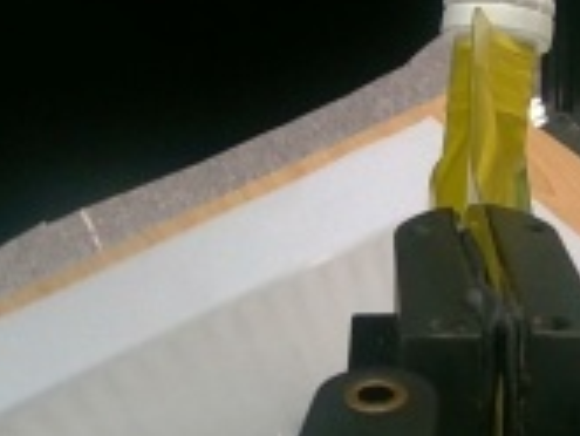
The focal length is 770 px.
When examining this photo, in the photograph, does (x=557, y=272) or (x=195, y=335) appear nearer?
(x=557, y=272)

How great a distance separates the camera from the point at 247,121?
148.5 centimetres

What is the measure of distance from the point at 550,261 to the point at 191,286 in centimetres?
40.9

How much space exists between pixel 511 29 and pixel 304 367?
0.259 metres

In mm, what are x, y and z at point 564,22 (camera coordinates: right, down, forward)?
(536, -382, 1435)

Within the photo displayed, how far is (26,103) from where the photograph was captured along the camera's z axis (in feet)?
4.162

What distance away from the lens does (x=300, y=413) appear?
37.9 centimetres

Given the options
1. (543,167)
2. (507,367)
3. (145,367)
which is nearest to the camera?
(507,367)

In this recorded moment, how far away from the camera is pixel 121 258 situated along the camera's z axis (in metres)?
0.524

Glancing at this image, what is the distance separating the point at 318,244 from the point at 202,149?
1011 millimetres

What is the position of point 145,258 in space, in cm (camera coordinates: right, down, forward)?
(-9.1, 2.7, 51.7)

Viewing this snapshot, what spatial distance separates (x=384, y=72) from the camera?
5.134 feet

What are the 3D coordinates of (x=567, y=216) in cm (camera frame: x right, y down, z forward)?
(18.0, -0.1, 47.3)

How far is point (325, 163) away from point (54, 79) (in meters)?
0.831

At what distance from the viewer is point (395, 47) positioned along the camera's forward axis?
1529 mm

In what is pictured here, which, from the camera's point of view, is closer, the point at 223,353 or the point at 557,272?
the point at 557,272

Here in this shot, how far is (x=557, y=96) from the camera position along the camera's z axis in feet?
5.023

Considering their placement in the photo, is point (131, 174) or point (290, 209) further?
point (131, 174)

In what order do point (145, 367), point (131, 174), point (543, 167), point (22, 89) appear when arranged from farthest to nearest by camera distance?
1. point (131, 174)
2. point (22, 89)
3. point (543, 167)
4. point (145, 367)

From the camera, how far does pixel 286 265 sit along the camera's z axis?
0.483 meters

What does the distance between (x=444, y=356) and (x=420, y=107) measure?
0.539m

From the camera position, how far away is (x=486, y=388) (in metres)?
0.079

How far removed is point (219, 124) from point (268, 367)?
3.714 feet
